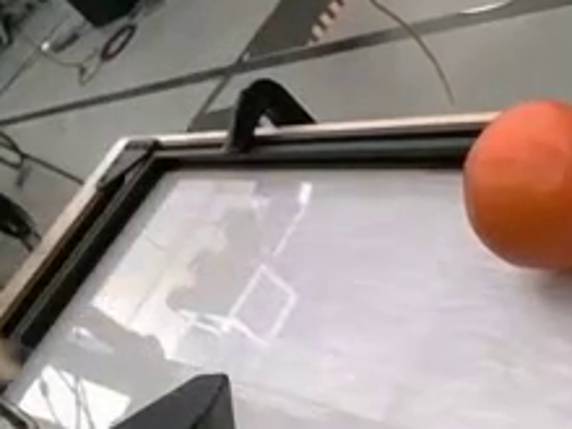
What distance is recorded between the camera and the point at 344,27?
3015 millimetres

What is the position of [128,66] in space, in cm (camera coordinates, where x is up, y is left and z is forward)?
(75.0, 79.0, 452.0)

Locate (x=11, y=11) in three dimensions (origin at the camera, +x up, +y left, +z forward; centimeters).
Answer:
(107.6, 145.3, 479.7)

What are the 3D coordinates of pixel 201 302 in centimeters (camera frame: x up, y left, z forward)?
(-6.2, 5.7, 59.8)

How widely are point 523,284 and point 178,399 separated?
1.057 feet

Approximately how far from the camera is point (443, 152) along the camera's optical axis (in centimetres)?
50.9

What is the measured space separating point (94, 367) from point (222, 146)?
209mm

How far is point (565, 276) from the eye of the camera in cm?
38.2

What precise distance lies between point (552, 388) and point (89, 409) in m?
0.367

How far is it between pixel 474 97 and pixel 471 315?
187.3 centimetres

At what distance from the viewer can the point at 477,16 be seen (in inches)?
97.25

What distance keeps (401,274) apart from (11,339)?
16.18 inches

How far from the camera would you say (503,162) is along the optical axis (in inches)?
14.38

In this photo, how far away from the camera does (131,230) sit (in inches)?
30.50

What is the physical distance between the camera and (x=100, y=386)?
0.619 meters

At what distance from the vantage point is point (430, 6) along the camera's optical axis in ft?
8.929

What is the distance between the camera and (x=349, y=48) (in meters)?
2.903
